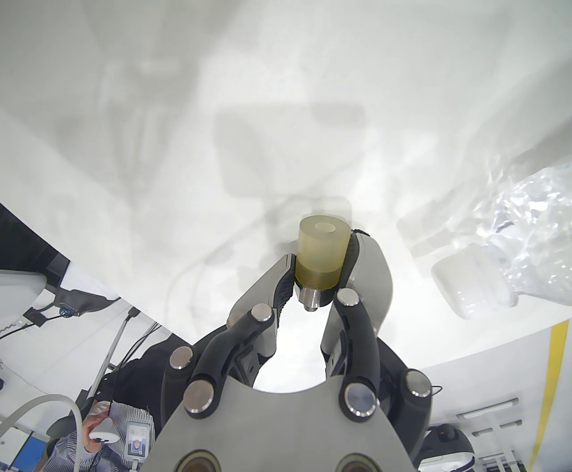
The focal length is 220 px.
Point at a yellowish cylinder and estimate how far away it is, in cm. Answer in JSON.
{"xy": [322, 236], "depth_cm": 10.0}
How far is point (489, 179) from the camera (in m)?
0.103
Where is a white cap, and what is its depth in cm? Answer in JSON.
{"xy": [469, 279], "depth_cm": 9.1}
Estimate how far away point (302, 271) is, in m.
0.110
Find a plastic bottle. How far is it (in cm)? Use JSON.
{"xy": [495, 263], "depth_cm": 8.8}
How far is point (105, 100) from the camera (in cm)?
9.7
